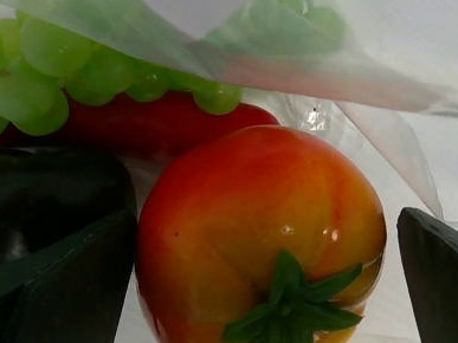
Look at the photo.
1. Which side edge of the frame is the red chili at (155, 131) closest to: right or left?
left
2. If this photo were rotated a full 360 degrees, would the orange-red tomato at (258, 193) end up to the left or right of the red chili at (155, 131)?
right
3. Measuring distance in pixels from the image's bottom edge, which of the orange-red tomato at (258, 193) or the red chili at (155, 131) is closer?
the orange-red tomato
